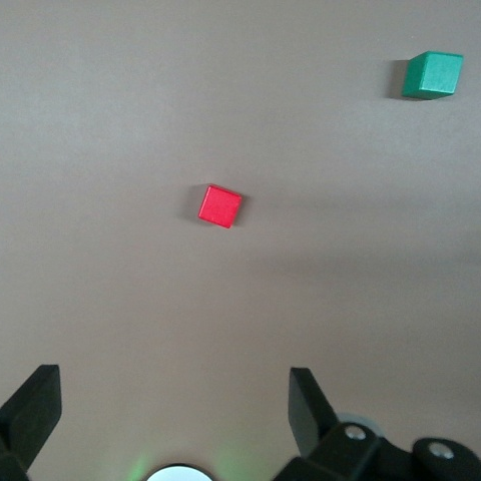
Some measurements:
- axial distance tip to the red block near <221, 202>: 405 mm
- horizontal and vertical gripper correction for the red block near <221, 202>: Right 42 mm, up 87 mm
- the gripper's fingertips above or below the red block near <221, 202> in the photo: Below
